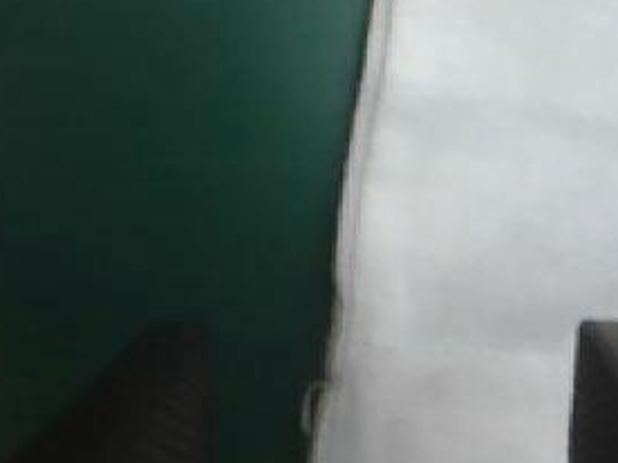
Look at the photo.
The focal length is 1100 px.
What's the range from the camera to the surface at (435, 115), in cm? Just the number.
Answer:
14.8
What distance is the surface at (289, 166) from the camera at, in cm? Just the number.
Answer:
14.8
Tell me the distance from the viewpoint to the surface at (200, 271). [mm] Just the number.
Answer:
150
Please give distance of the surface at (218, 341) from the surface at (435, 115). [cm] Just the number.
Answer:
4.2
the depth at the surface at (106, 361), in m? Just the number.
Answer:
0.151
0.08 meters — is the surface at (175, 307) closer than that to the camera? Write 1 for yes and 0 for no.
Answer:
0
